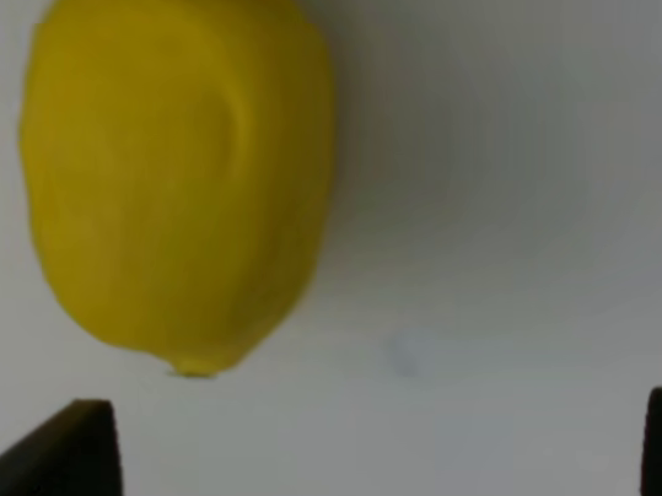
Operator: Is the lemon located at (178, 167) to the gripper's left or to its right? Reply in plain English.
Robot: With respect to the fingers, the lemon located at (178, 167) is located on the left.
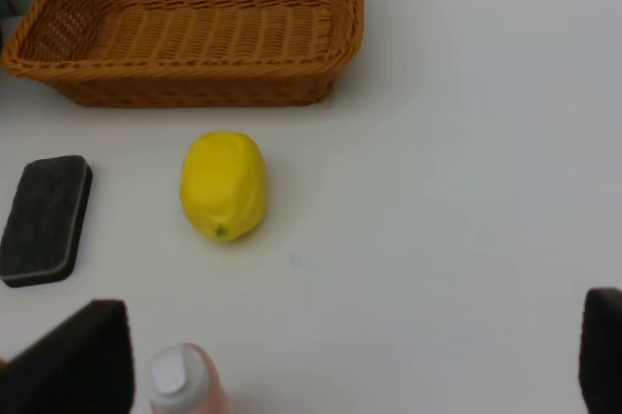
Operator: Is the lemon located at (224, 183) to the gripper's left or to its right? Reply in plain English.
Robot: With respect to the fingers, the lemon located at (224, 183) is located on the left.
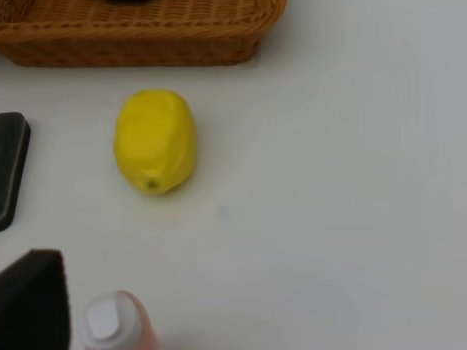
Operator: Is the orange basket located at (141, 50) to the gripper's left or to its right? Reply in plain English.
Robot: With respect to the fingers, the orange basket located at (141, 50) is located on the left.
